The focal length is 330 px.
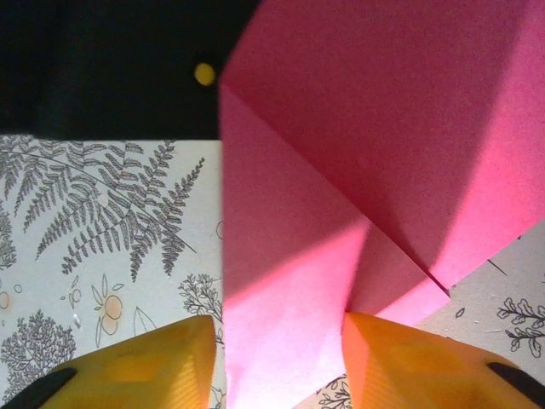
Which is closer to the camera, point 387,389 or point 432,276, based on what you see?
point 387,389

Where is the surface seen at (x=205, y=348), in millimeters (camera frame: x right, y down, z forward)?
(-17, 36, 82)

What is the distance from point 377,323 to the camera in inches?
3.23

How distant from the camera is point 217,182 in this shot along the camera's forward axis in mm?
131

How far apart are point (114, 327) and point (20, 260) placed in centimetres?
7.6

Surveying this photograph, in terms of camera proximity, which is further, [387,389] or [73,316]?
[73,316]

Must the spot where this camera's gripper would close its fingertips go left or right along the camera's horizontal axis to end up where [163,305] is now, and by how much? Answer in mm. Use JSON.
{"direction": "left", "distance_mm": 47}

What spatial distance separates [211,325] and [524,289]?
0.279 ft

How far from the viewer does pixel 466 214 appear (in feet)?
0.302

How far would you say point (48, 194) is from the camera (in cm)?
17.0

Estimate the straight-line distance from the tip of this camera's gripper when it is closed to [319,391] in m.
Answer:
0.034

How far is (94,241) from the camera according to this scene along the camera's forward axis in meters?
0.155

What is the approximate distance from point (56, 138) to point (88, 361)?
1.87 inches

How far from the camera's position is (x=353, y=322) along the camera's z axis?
0.083 m

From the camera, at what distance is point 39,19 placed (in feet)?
0.138

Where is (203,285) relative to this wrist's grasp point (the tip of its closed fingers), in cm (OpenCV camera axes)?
(-2.9, -0.4, 3.6)

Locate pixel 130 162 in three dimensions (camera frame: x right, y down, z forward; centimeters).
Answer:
(-6.5, -1.9, 14.9)

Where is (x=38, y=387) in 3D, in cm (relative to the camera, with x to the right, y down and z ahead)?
(-4.2, 3.2, 5.8)

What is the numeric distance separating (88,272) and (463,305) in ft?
0.506

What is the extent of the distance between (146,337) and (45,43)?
0.201 feet

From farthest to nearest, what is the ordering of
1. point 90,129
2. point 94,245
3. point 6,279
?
1. point 6,279
2. point 94,245
3. point 90,129

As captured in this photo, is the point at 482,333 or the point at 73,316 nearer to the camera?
the point at 482,333

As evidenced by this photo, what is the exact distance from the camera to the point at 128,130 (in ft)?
0.144

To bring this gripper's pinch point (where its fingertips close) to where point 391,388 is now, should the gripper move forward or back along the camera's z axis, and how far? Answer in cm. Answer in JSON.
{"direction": "back", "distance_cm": 3.5}

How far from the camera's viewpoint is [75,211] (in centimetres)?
16.1

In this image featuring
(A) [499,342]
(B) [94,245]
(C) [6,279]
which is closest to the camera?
(A) [499,342]

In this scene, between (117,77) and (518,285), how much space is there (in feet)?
0.349
